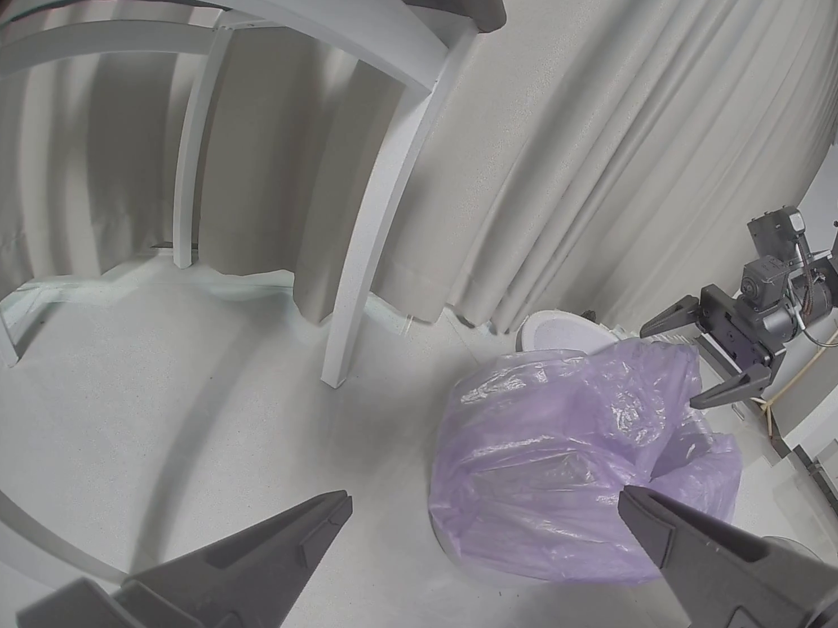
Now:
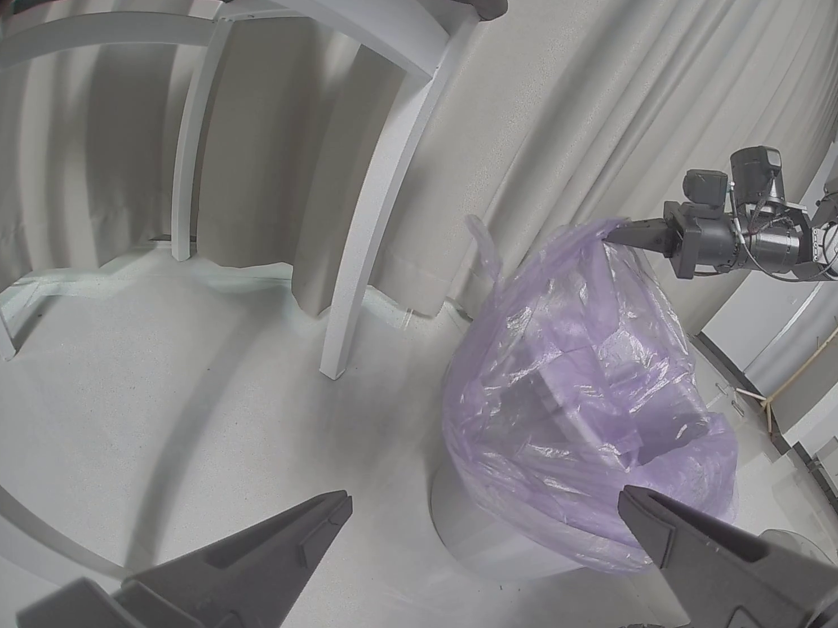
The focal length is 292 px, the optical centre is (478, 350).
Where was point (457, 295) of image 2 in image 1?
[456, 301]
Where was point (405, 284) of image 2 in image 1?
[405, 291]
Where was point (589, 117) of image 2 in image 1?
[588, 124]
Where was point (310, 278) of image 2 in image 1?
[312, 286]
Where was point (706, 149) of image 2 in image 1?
[706, 154]
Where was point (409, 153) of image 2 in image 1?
[409, 164]
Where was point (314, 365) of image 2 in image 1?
[315, 372]
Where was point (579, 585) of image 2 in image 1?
[578, 590]
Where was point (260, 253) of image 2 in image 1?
[261, 260]
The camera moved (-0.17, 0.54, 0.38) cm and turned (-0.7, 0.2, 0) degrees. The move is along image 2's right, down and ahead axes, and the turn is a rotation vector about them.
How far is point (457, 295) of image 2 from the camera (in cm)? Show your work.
Match in image 1: (456, 301)
Lens distortion: small
With the camera's turn undone = (456, 301) rotated by (0.7, -0.2, 0) degrees = (455, 297)
Disparity in x = 455 - 457 = -2 px, too small to triangulate
Depth by eye ≈ 62.7 cm
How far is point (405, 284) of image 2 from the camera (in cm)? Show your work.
Match in image 1: (405, 291)
Lens distortion: small
With the camera's turn undone = (405, 291) rotated by (0.7, -0.2, 0) degrees = (404, 287)
Disparity in y = 287 - 284 = 3 px, too small to triangulate
Depth by eye ≈ 51.1 cm
